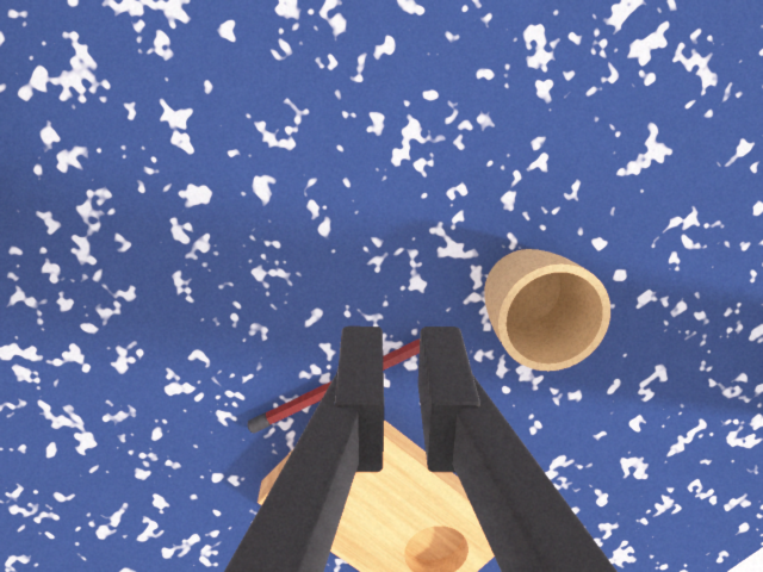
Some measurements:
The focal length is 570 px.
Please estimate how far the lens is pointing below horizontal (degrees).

71

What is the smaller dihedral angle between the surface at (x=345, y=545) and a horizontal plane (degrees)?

0

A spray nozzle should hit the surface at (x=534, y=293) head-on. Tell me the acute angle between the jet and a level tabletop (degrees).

90

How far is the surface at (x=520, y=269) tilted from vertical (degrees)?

1

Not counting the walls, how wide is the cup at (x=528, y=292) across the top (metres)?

0.042

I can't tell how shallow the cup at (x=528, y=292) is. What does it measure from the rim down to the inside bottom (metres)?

0.039

